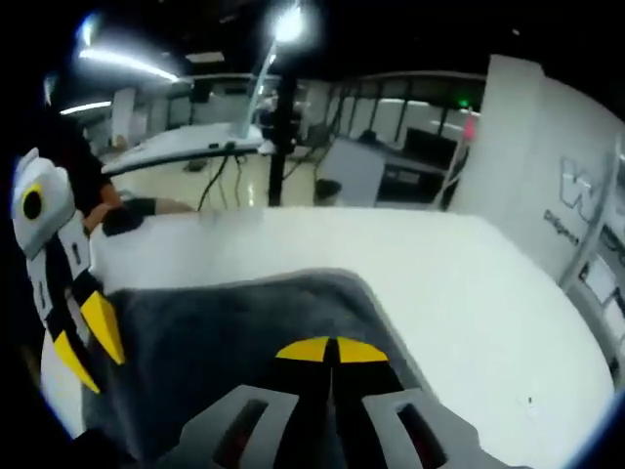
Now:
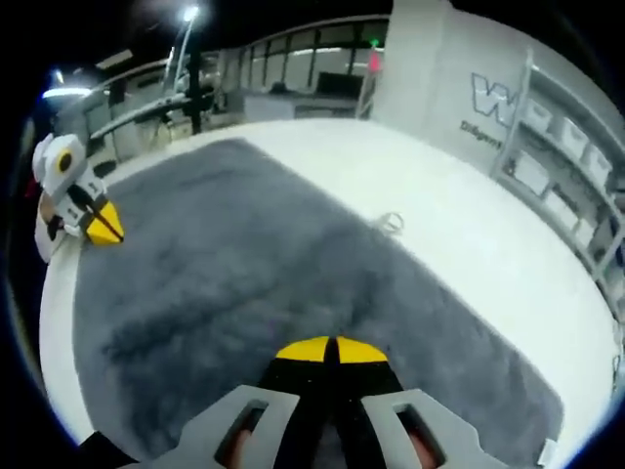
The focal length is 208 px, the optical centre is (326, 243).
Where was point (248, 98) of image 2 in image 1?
[337, 140]
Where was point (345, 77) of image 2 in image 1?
[434, 138]
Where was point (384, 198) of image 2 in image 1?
out of view
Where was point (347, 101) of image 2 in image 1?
[436, 167]
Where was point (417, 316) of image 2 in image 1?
out of view
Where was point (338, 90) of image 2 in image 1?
[426, 152]
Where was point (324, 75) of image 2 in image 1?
[413, 132]
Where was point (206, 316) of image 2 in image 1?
out of view
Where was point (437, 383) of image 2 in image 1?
out of view
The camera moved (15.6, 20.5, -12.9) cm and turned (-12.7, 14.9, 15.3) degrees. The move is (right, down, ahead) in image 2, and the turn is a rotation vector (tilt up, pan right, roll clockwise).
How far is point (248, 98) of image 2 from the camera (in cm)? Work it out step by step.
In image 1: (337, 140)
Lens distortion: too large to triangulate
Depth by eye ≈ 199.9 cm
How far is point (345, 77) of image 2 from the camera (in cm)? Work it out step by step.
In image 1: (434, 138)
Lens distortion: too large to triangulate
Depth by eye ≈ 236.0 cm
